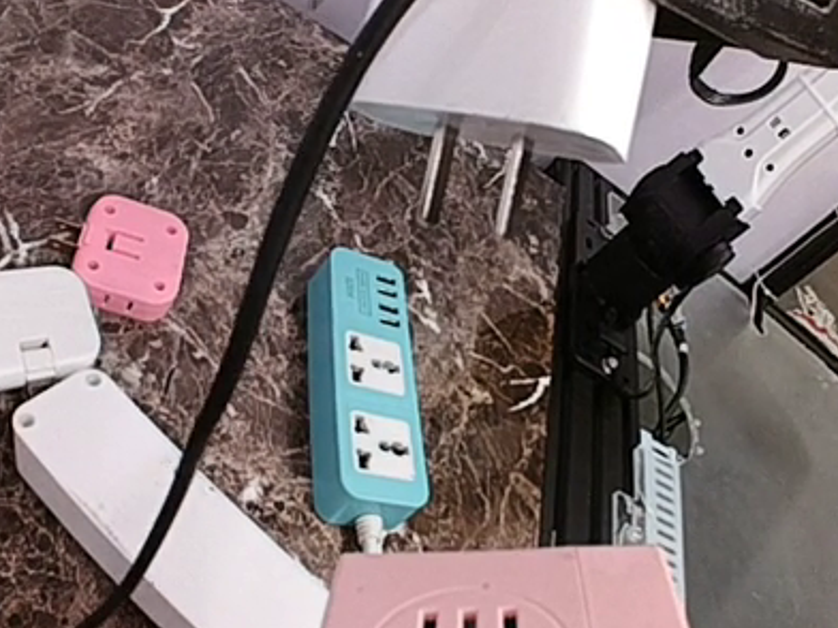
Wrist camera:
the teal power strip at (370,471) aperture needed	55 mm
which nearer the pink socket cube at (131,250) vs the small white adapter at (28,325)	The small white adapter
